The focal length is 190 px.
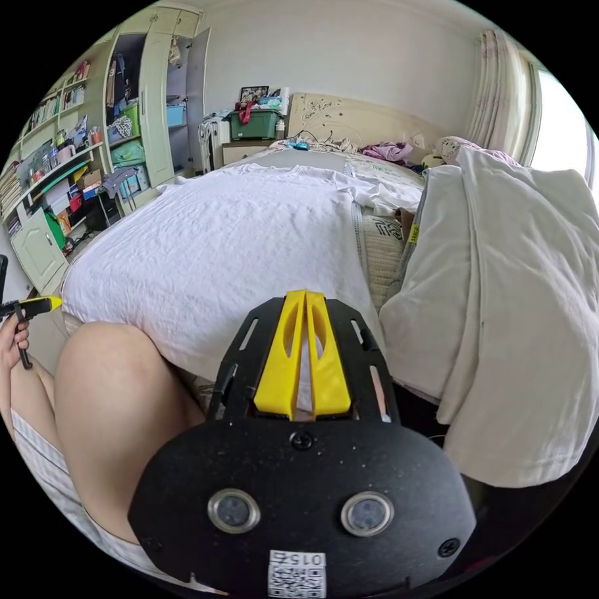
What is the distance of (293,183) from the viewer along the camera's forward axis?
46.7 centimetres

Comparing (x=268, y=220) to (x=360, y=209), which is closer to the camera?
(x=268, y=220)

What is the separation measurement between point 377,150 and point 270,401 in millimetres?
2242

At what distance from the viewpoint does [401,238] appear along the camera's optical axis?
0.343m

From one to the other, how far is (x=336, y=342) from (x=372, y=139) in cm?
240.3

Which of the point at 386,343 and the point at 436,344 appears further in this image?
the point at 386,343

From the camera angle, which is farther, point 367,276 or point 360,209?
point 360,209

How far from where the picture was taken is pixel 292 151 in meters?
1.122

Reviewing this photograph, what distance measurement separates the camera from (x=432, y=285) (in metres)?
0.146

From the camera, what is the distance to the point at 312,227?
0.302 metres

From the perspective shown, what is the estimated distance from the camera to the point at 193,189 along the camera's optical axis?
0.434 m

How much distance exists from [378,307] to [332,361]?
0.167 m

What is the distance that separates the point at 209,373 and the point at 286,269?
5.77 inches

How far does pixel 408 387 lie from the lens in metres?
0.134

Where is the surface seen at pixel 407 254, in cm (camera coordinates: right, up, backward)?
(14.7, 6.2, -22.5)

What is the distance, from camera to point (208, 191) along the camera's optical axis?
0.411 m

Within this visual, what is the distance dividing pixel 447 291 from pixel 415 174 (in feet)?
5.477

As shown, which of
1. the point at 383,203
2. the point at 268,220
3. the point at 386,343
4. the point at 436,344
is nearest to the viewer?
the point at 436,344

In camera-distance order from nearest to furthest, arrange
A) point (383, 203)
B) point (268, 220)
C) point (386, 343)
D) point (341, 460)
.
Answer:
point (341, 460) → point (386, 343) → point (268, 220) → point (383, 203)

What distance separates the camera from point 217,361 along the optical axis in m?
0.157

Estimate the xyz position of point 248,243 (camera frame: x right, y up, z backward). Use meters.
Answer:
(-0.075, 0.081, -0.261)

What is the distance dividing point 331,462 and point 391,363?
0.430 ft

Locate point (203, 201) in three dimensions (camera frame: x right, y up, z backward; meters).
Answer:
(-0.223, 0.225, -0.366)
